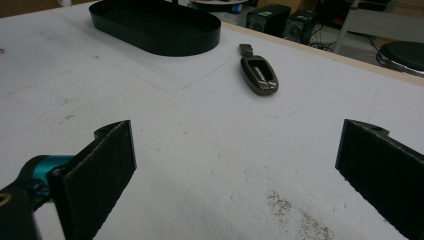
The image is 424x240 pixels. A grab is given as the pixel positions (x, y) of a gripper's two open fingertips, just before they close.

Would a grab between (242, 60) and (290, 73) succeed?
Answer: No

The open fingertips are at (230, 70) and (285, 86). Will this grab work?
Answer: Yes

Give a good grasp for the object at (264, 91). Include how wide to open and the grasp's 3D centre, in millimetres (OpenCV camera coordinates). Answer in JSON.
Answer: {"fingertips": [[236, 79], [278, 77]], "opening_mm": 59, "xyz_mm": [62, -56, 296]}

